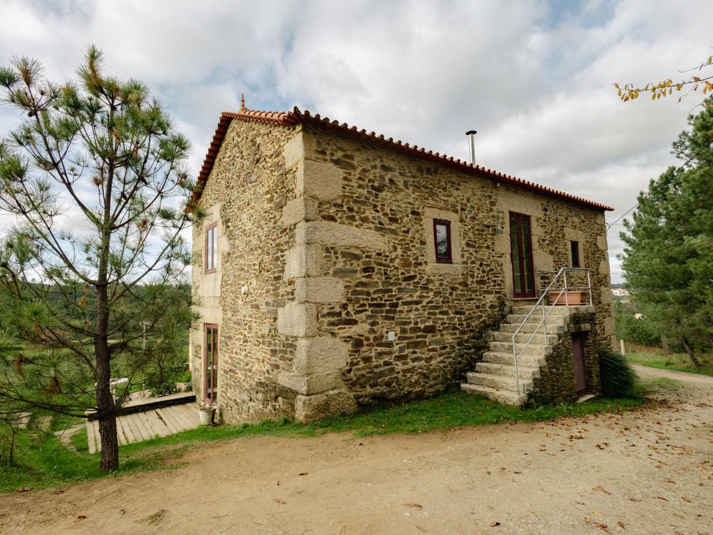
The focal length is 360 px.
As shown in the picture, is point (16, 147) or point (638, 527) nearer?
point (638, 527)

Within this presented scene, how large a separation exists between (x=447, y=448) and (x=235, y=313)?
205 inches

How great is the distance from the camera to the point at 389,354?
6507mm

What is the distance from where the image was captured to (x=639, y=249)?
53.8 feet

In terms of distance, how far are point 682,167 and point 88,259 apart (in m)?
17.9

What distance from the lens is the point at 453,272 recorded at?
301 inches

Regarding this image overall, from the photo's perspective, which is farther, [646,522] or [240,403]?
[240,403]

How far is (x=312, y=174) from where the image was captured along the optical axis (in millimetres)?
5965

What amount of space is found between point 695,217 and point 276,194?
49.4ft

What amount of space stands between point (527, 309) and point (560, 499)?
5711 mm

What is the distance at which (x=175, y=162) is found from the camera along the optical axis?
16.6ft

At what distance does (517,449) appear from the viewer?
469 centimetres

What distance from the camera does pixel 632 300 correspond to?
16.8 metres

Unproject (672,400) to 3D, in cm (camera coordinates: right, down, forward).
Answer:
(732, 308, 834)

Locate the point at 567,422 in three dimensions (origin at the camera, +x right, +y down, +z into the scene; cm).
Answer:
(352, 257, 600)

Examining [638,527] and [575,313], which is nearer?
[638,527]

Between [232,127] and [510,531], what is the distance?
8.98 metres

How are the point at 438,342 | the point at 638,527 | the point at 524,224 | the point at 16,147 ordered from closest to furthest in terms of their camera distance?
1. the point at 638,527
2. the point at 16,147
3. the point at 438,342
4. the point at 524,224

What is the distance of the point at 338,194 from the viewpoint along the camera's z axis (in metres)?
6.21

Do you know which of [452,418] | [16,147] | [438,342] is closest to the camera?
[16,147]

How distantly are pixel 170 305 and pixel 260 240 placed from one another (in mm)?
2472

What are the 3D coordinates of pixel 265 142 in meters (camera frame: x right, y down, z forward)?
(-1.80, -2.48, 7.12)

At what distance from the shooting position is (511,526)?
2.94 meters
